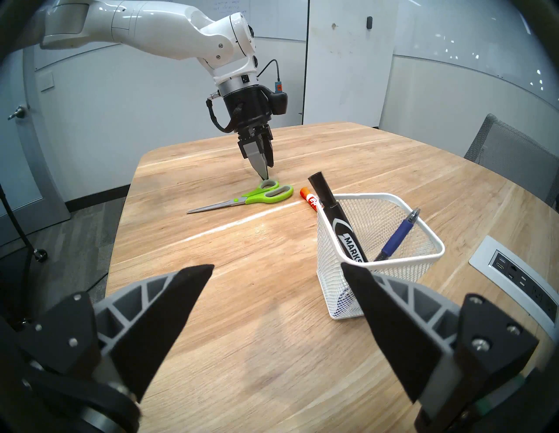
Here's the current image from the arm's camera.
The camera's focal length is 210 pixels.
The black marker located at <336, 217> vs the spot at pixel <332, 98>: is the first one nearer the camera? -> Yes.
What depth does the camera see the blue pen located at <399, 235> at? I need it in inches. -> 7.6 in.
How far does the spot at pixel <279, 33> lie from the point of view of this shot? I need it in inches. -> 67.9 in.
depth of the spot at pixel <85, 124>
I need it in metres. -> 1.369 m.
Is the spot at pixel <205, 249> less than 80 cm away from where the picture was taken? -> Yes.
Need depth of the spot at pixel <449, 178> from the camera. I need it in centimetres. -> 52.2 cm.
